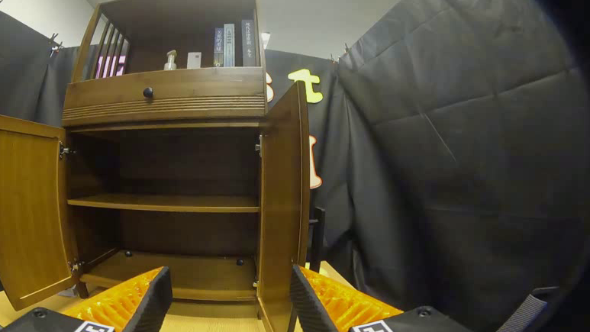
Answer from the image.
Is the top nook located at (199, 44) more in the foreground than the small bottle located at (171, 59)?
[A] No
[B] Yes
A
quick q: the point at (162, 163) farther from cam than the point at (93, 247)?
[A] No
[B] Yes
B
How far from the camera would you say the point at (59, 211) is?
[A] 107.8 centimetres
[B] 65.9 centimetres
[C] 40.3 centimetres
C
